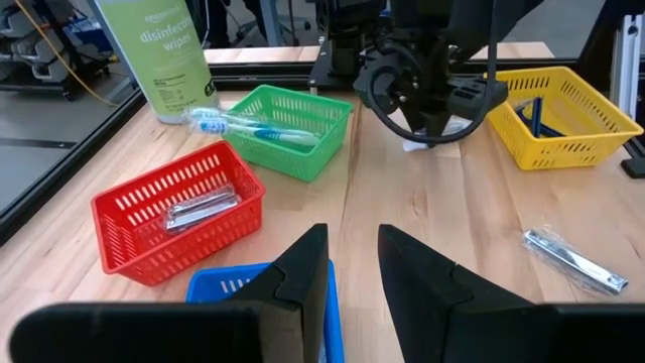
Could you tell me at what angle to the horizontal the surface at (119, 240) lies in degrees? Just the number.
78
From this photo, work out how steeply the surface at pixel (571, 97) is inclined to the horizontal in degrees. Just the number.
81
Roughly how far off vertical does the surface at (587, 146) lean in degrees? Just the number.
9
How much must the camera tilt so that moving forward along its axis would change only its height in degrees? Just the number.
46
